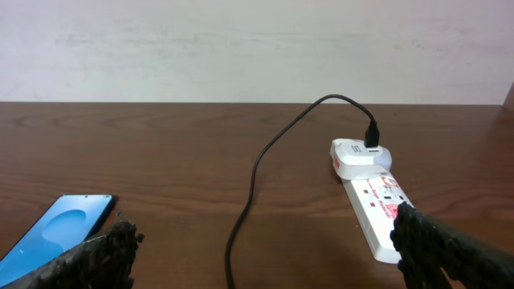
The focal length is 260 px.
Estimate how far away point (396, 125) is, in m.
0.52
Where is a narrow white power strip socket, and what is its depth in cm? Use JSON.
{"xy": [361, 163], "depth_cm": 32.7}
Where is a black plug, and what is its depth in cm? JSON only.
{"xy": [372, 136], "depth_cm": 33.3}
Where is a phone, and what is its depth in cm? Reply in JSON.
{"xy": [74, 217], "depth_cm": 30.7}
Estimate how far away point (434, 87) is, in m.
0.58
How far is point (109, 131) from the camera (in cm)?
50.5
